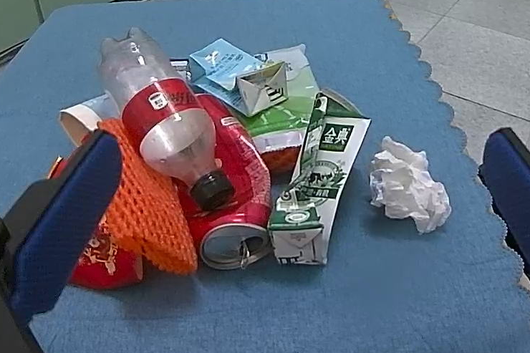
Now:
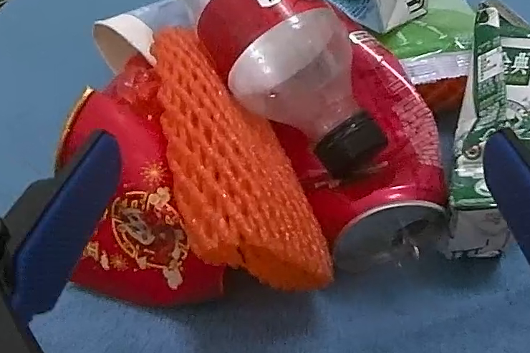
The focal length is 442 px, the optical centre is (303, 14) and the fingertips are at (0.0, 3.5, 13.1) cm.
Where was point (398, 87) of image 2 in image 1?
[249, 154]
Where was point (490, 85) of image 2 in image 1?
[309, 153]
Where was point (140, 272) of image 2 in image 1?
[92, 265]
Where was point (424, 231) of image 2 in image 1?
[262, 244]
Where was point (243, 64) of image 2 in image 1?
[146, 143]
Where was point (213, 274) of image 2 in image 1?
[134, 266]
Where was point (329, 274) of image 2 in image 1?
[195, 265]
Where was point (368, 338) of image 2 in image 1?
[227, 311]
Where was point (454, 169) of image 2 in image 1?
[275, 206]
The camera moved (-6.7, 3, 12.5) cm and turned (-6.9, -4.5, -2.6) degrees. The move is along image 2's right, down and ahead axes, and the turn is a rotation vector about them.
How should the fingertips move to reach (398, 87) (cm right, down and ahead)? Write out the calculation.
In image 1: (249, 154)
Lens distortion: small
Without the rotation = (249, 154) rotated by (6.9, 4.5, 2.6) degrees = (280, 95)
Disparity in x = 280 - 398 = -118 px
Pixels from centre = 280 - 303 = -23 px
Depth = (focal length * move right - pixels from centre * move ahead) / disparity = (442 * (-6.7) - (-23) * 12.5) / (-118) = (-2961.4 - (-287.5)) / (-118) = -2673.9 / (-118) = 22.7 cm
Right of the camera ~ 5.0 cm
Down from the camera ~ 3.8 cm
Offset = (right, down, depth) - fingertips = (5.0, 3.8, 22.7) - (0.0, 3.5, 13.1) = (5.0, 0.3, 9.6) cm
Between the fingers? no
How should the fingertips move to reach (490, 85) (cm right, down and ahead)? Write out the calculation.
In image 1: (309, 153)
Lens distortion: too large to triangulate
Depth ~ 21.1 cm
Right of the camera ~ 9.6 cm
Down from the camera ~ 3.6 cm
Offset = (right, down, depth) - fingertips = (9.6, 3.6, 21.1) - (0.0, 3.5, 13.1) = (9.6, 0.1, 8.0) cm
Between the fingers? no
